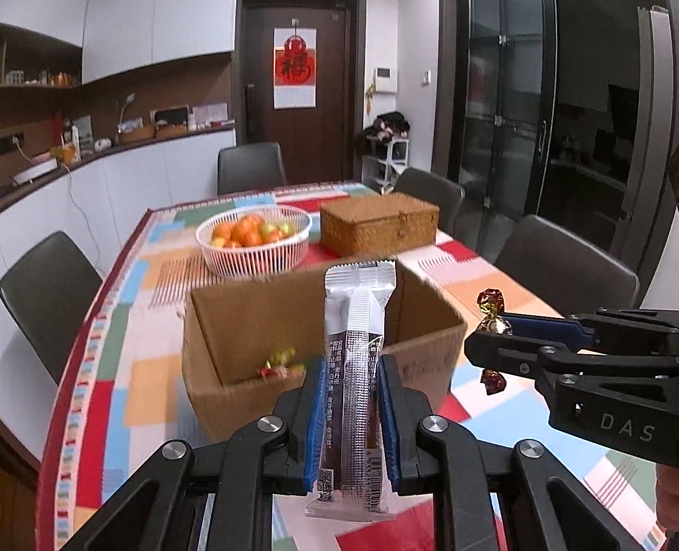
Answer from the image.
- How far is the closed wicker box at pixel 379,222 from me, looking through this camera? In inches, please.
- Its depth is about 25.5 inches.
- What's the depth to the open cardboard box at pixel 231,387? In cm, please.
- About 19.6 centimeters from the camera.
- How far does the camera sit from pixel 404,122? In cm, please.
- 215.2 centimeters or so.
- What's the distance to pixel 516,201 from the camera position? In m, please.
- Close to 1.515 meters.
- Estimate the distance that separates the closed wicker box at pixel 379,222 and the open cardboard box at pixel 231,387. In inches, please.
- It comes to 20.1 inches.
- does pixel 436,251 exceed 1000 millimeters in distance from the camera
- no
